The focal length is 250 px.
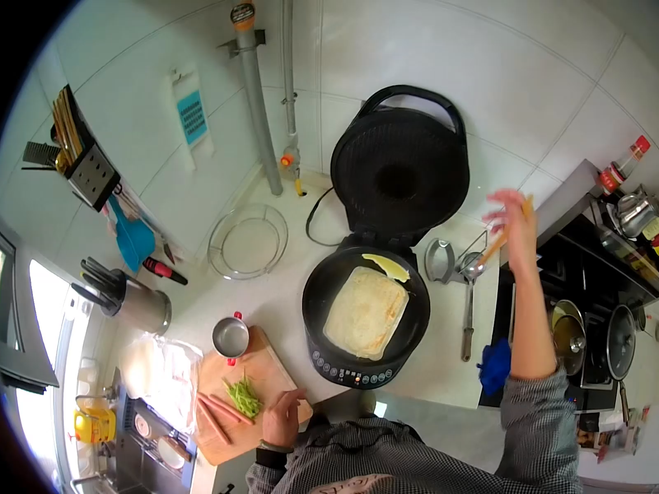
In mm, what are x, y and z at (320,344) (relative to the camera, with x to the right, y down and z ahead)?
(-29, 244, 607)

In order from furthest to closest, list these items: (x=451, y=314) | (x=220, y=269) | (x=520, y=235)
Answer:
(x=220, y=269)
(x=451, y=314)
(x=520, y=235)

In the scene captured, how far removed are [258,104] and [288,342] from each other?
64.4 cm

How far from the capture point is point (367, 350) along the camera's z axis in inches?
23.33

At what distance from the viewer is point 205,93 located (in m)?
0.483

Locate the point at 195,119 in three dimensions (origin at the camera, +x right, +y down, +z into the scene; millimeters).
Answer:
(-338, -309, 500)

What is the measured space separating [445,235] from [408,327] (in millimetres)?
359

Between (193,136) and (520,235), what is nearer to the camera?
(520,235)

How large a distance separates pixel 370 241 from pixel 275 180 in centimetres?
38.9

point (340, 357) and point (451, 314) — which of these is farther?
point (451, 314)

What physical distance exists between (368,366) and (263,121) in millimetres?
703

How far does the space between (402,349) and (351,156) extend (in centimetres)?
49.0

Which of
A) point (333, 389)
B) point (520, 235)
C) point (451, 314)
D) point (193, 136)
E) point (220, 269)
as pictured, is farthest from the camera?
point (220, 269)

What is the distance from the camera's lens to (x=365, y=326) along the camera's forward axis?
2.045ft

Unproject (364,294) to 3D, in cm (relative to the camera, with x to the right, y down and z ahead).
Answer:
(9.2, 12.6, 66.3)

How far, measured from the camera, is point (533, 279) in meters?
0.277

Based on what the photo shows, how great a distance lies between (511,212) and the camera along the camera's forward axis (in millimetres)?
308

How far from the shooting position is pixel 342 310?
0.641 m

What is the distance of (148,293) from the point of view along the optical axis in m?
0.702

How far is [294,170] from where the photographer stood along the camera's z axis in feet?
2.518

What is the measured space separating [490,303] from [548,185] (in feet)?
1.354

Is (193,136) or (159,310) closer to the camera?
(193,136)

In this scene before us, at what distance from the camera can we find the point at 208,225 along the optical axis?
0.741m
